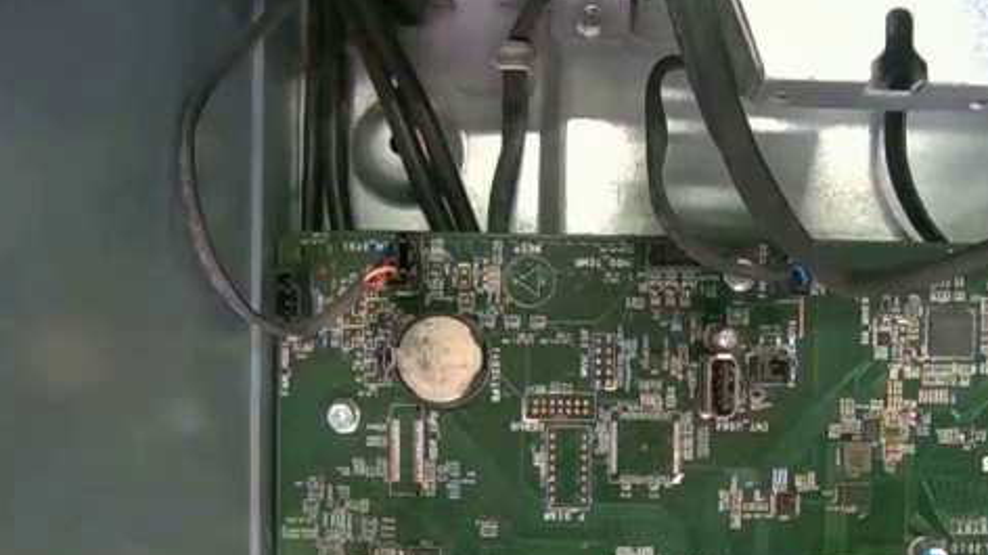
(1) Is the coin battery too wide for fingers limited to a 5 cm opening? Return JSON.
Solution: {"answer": false}
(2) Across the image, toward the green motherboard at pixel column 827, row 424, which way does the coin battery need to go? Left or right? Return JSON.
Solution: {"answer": "right"}
